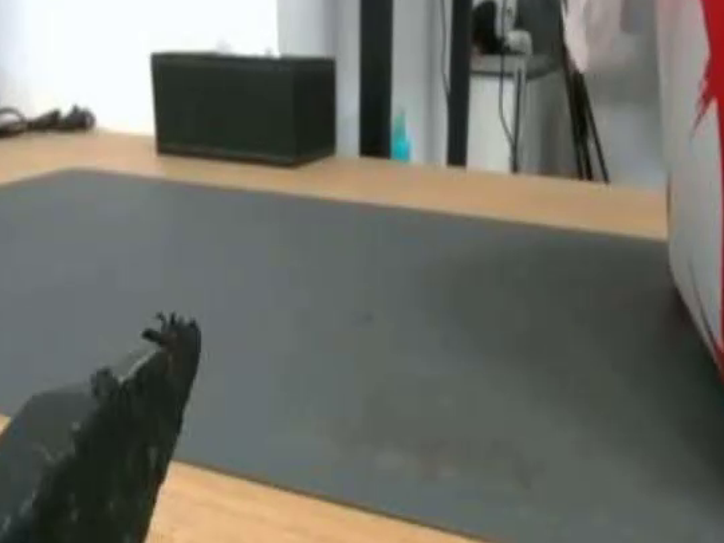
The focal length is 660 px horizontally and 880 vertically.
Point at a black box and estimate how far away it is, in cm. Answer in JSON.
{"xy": [224, 105], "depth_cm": 80.4}
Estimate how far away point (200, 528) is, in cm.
24.6
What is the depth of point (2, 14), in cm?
103.5
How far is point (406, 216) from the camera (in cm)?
60.9
